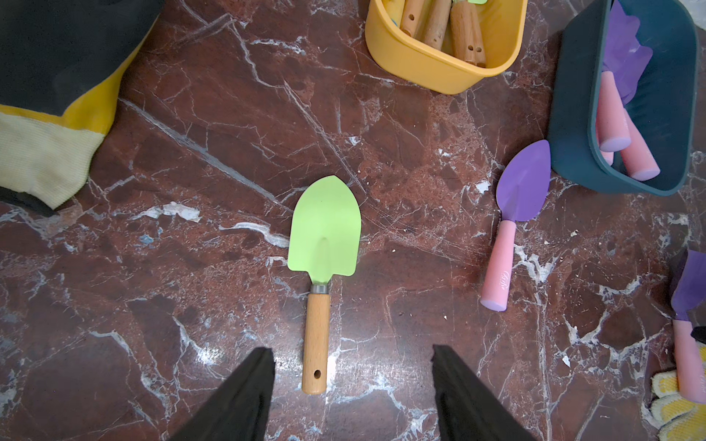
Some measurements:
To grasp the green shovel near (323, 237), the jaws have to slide left.
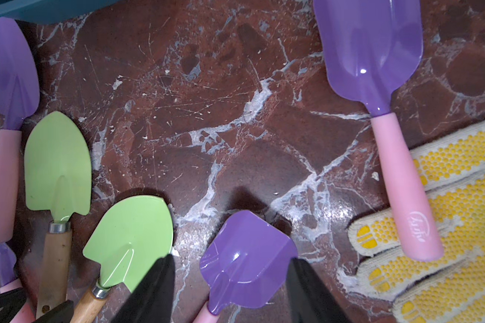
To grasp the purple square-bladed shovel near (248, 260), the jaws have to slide right.
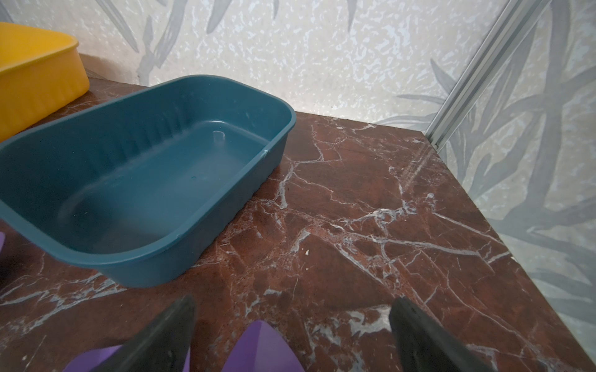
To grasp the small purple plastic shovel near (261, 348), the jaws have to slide left.
